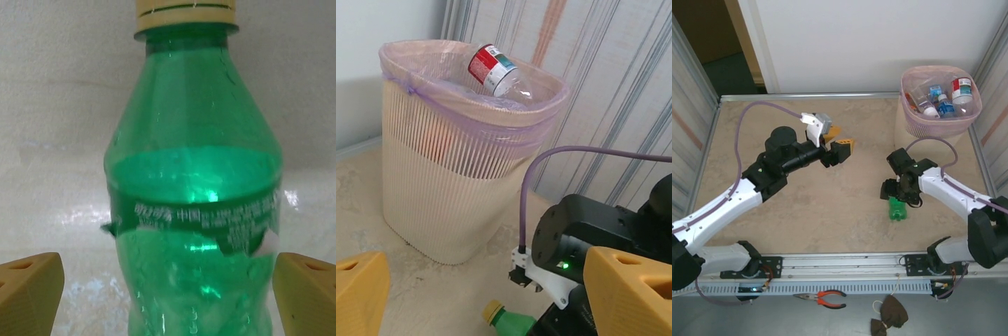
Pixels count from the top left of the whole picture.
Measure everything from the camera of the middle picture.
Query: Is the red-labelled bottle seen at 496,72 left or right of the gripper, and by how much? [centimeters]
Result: 2.0 centimeters right
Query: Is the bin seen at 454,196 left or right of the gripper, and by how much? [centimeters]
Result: 3.9 centimeters left
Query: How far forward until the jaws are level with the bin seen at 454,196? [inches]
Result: approximately 9.9 inches
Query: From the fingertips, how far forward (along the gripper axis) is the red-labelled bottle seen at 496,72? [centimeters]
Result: approximately 41.7 centimeters
